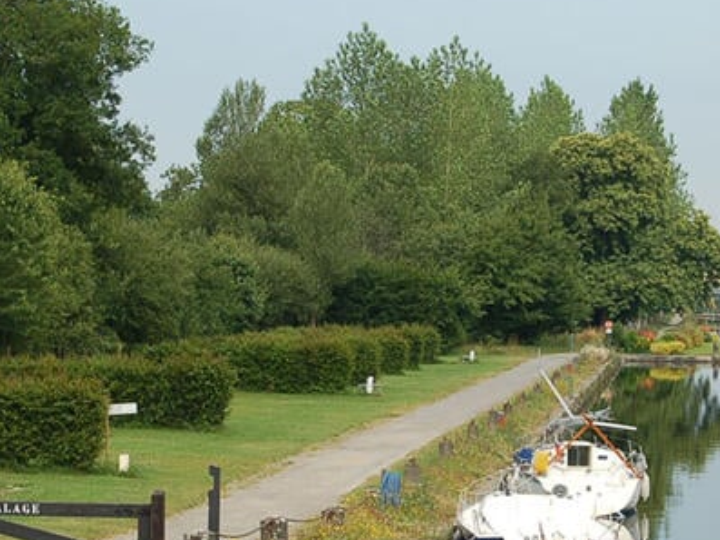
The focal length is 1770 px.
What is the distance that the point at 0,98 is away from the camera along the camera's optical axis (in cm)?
5680

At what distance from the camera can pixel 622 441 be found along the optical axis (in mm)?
51918

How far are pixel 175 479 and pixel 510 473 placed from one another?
6.39 meters

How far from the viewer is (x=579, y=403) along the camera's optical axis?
61.5 m

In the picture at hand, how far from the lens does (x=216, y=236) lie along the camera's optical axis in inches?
2934

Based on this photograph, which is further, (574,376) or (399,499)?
(574,376)

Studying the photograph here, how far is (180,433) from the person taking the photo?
39155mm

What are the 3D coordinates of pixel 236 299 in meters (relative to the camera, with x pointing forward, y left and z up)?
(70.33, 4.88, -1.19)

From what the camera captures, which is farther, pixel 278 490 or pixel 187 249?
pixel 187 249

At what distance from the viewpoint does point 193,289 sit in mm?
64308

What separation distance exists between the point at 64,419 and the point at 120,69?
31404 mm

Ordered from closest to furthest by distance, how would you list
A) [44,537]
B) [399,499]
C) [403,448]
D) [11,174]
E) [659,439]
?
[44,537], [399,499], [403,448], [11,174], [659,439]

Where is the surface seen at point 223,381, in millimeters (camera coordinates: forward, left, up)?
(40500, 3100, -2546)

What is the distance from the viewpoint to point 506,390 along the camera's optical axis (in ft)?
197

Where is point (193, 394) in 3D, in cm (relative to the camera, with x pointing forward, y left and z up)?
(4021, 377, -281)

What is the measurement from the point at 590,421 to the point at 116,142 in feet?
92.5

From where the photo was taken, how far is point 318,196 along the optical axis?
7922cm

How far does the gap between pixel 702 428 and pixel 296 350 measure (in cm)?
1496

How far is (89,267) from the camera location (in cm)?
5395

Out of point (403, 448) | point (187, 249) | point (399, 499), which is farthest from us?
point (187, 249)

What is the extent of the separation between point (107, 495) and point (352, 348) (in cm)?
3001

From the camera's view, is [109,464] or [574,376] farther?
[574,376]

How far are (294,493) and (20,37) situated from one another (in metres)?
31.6
